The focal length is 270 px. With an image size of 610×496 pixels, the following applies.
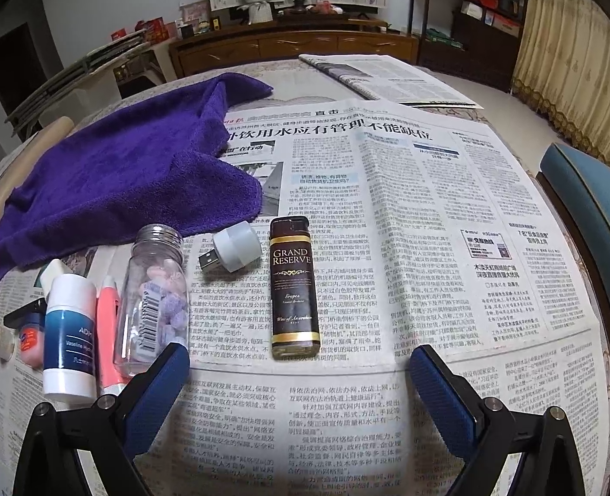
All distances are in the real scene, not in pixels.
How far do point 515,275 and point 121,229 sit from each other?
27.2 centimetres

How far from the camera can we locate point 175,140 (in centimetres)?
23.8

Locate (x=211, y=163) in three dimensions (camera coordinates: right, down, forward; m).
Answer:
(-0.060, -0.056, 0.159)

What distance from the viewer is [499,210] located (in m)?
0.170

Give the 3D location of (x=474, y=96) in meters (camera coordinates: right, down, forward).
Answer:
(1.240, -1.148, 1.426)

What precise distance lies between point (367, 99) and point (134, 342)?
0.331 m

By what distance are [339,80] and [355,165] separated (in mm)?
214

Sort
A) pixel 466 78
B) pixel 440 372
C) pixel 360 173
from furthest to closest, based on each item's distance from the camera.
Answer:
pixel 466 78
pixel 360 173
pixel 440 372

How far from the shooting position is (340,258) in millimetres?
150

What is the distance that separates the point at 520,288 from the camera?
0.423 feet

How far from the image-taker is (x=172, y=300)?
11.8 cm

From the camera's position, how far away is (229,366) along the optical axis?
0.381 feet

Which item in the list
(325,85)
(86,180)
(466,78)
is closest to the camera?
(86,180)

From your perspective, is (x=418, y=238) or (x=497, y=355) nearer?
(x=497, y=355)

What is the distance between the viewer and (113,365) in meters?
0.103

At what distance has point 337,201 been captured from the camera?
0.575 feet

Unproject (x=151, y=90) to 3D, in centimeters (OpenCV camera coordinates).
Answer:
(-31.1, -33.3, 41.1)

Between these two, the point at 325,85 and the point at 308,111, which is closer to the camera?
the point at 308,111

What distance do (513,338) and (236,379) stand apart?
15.3cm

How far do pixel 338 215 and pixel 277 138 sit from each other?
0.361 ft

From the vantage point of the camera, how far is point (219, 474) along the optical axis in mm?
84

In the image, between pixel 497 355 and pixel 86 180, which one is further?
pixel 86 180

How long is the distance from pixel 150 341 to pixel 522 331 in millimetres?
198
